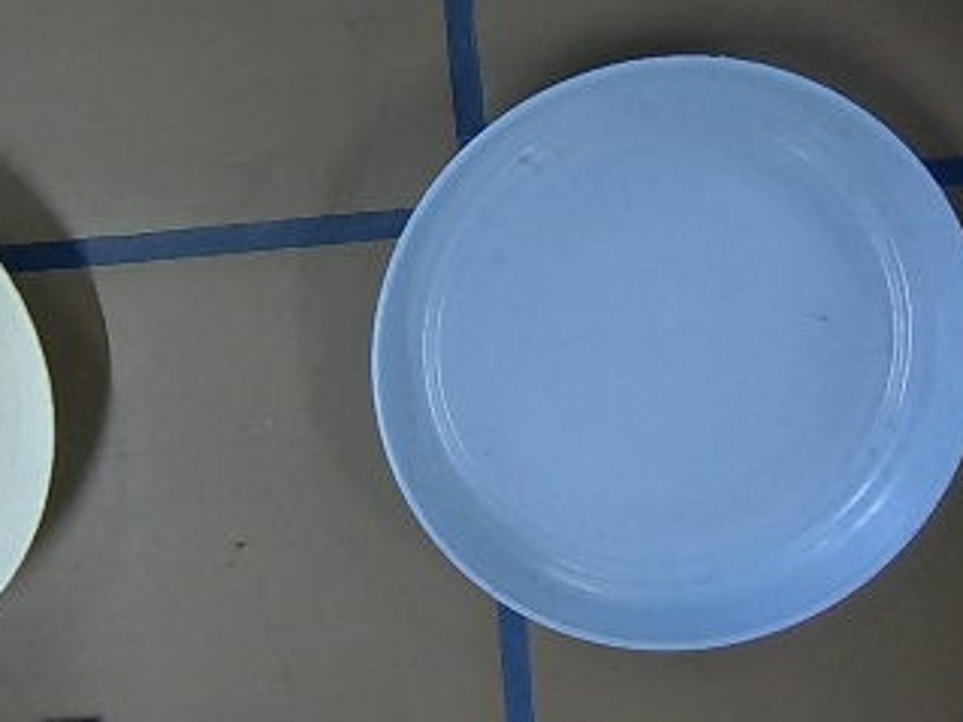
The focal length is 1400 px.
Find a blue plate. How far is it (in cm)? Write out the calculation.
Location: (680, 357)
Opposite edges: (679, 58), (679, 647)
Apparent size = 647 - 58 = 589 px
Physical size ~ 20.3 cm
Depth = focal length * physical size / apparent size = 1400 * 20.3 / 589 = 48.3 cm
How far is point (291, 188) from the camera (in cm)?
47.6
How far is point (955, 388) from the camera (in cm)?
46.7
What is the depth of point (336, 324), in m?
0.484
